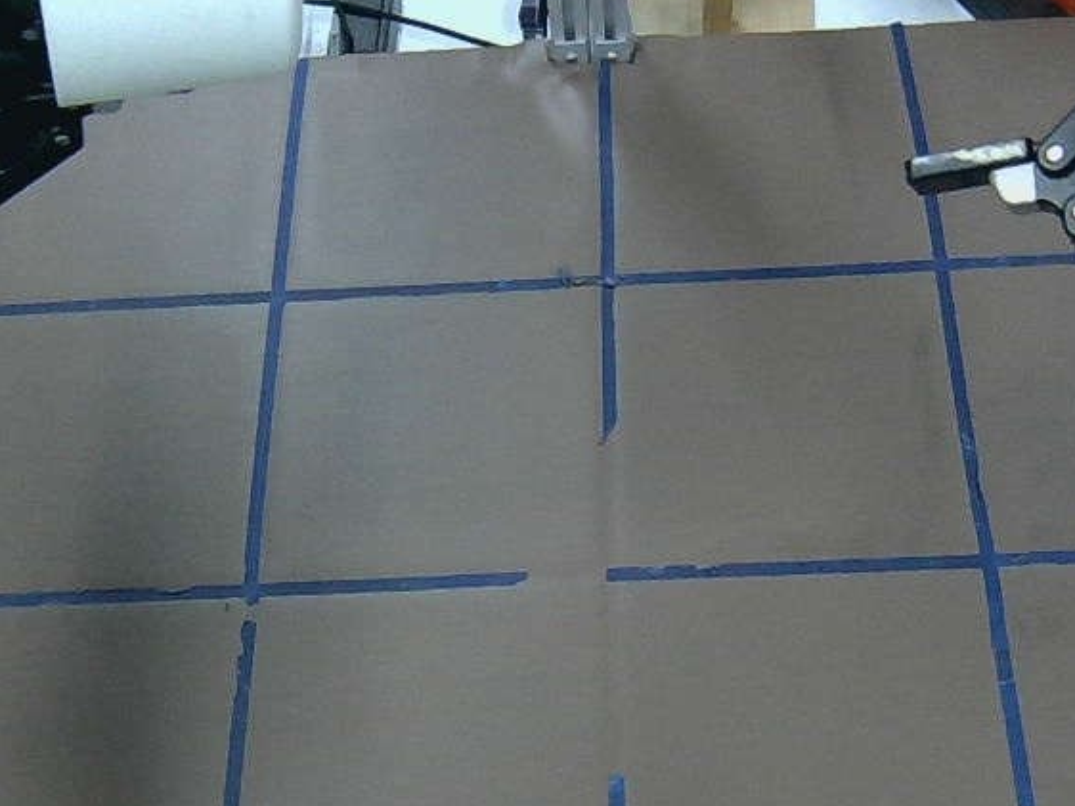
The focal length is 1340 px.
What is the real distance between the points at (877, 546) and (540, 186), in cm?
38.9
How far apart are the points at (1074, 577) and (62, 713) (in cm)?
66.1
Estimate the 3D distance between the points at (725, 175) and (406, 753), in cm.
50.3
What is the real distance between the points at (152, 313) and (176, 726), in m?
0.329
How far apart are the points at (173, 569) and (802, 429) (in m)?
0.439
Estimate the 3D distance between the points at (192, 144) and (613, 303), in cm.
36.6
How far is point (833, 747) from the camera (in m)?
0.828
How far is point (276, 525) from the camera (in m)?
0.910
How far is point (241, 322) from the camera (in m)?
0.984
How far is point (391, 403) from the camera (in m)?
0.946
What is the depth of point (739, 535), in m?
0.894
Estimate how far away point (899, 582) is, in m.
0.866
